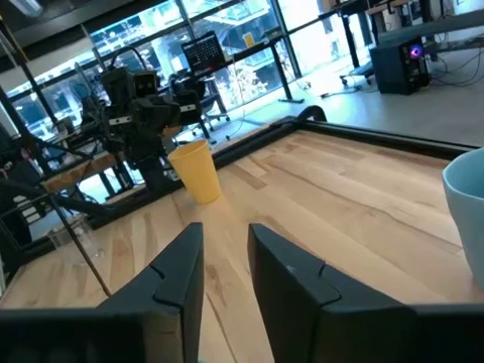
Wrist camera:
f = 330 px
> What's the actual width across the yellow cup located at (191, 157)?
about 0.064 m
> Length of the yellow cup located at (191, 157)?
about 0.123 m
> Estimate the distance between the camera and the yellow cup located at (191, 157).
about 0.605 m
